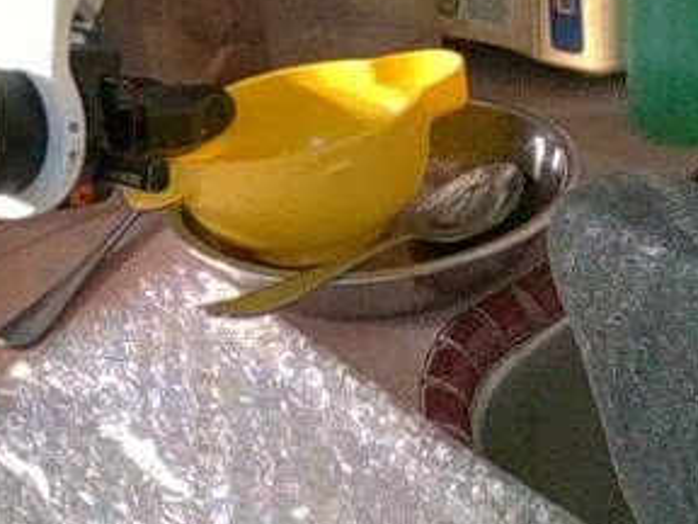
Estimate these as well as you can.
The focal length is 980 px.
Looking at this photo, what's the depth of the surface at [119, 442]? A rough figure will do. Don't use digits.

Twenty-nine centimetres

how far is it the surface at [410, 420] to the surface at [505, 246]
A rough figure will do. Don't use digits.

Nine centimetres

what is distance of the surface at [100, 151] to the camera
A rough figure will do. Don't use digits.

Thirty-four centimetres

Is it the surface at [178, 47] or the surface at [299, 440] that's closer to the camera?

The surface at [299, 440]

